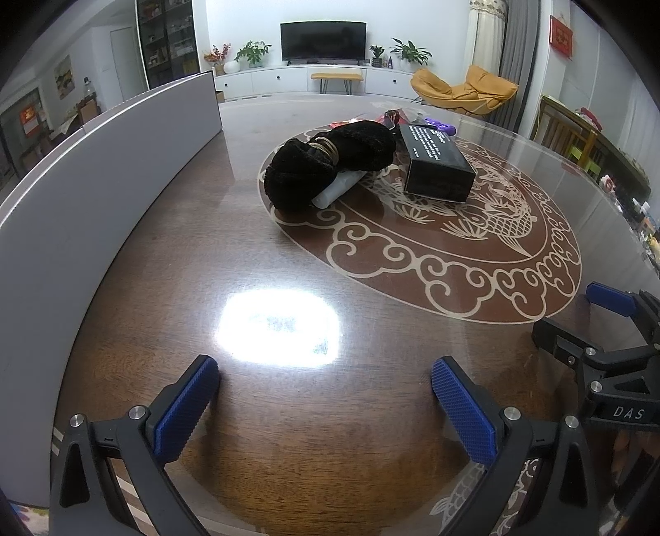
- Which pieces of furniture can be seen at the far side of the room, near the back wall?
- White cabinet, wooden bench, tan lounge chair
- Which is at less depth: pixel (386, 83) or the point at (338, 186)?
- the point at (338, 186)
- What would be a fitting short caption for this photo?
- Gripper over a glossy wooden table
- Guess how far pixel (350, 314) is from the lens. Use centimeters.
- 13.3cm
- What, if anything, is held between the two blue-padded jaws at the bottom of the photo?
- Nothing
